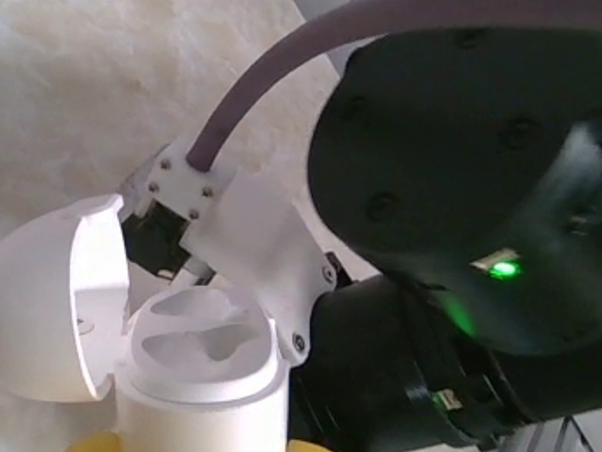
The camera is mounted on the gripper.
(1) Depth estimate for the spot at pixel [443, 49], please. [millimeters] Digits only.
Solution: 146
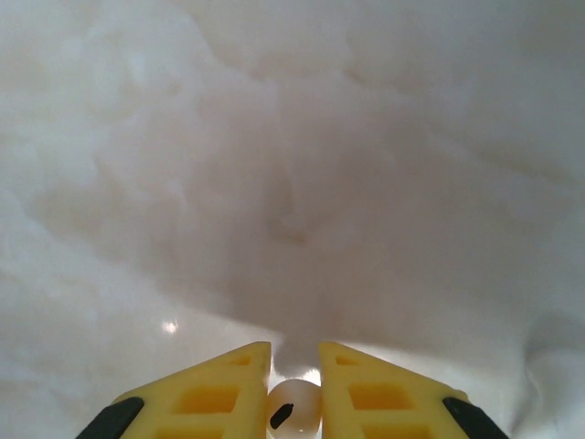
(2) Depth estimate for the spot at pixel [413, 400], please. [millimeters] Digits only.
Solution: 64
